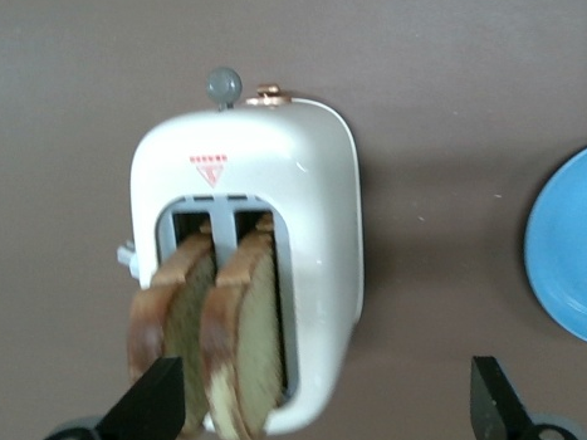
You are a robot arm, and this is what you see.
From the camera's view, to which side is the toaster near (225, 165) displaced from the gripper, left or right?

left

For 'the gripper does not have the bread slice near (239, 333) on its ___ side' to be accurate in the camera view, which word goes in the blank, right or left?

right

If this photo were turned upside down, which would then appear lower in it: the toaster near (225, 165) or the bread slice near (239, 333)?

the toaster

